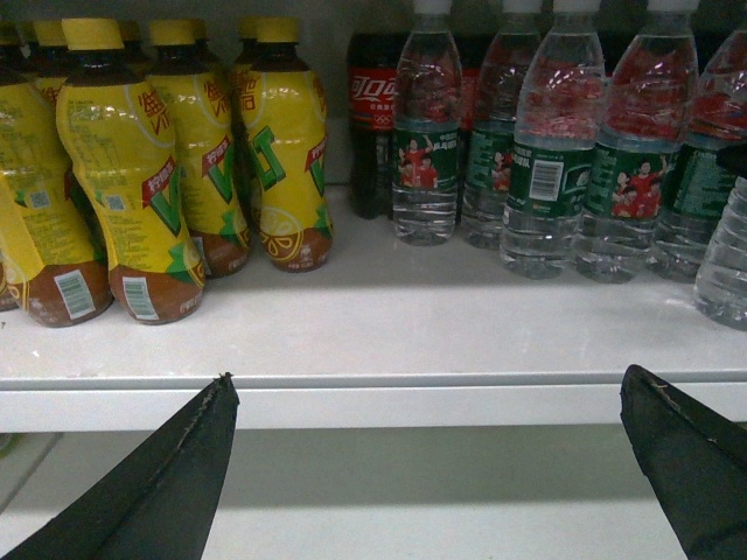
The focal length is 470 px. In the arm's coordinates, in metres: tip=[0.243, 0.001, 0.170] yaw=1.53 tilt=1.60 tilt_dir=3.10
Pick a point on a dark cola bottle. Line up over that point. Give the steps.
Dark cola bottle: pixel (371, 117)
Going straight down, the gripper lands: below the picture
Offset right in the picture ~ -0.017 m
Offset up in the picture ~ 0.413 m
Picture right, in the arm's axes = (cos(yaw), sin(yaw)) = (cos(1.53), sin(1.53)) = (0.041, 0.999)
Picture up, in the arm's axes = (-sin(yaw), cos(yaw)) = (-0.999, 0.041)
Move = offset right * picture right + offset up * picture up = -0.017 * (0.041, 0.999) + 0.413 * (-0.999, 0.041) = (-0.413, 0.000) m
Goal = tip + move = (0.243, 0.001) + (-0.413, 0.000) = (-0.170, 0.001) m
Length of the move = sqrt((-0.413)**2 + 0.000**2) = 0.413 m
Lined up before moving (within 0.02 m)? 0.413 >= 0.02, so no
